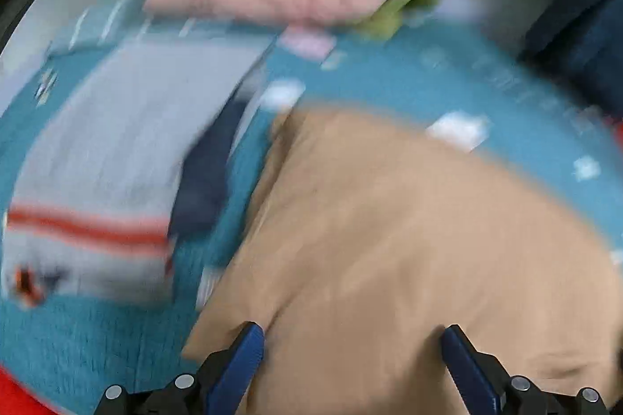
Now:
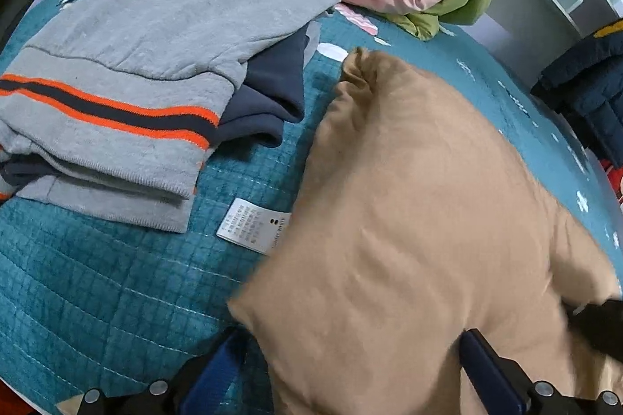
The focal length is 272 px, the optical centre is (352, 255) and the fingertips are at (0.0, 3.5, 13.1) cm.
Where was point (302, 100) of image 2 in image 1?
[226, 188]
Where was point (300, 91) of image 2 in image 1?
[223, 180]
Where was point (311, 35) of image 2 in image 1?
[248, 93]
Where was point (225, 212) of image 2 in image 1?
[198, 281]
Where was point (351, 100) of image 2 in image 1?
[271, 170]
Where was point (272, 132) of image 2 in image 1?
[206, 225]
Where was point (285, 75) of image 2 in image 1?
[210, 168]
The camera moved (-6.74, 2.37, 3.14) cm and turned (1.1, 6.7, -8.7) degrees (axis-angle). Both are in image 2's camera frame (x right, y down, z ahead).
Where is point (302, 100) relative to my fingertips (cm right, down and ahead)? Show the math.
In image 1: (226, 188)
Lens distortion: too large to triangulate
Estimated depth ≈ 12.0 cm
Right of the camera ≈ -2.6 cm
Down from the camera ≈ -7.8 cm
Offset = (right, down, depth) − fingertips = (-2.6, -7.8, 12.0) − (0.0, 3.5, 13.1) = (-2.6, -11.3, -1.1) cm
Between the fingers? no
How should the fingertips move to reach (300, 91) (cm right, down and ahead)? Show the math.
In image 1: (223, 180)
Lens distortion: too large to triangulate
Estimated depth ≈ 12.1 cm
Right of the camera ≈ -2.7 cm
Down from the camera ≈ -8.6 cm
Offset = (right, down, depth) − fingertips = (-2.7, -8.6, 12.1) − (0.0, 3.5, 13.1) = (-2.7, -12.1, -1.0) cm
Between the fingers? no
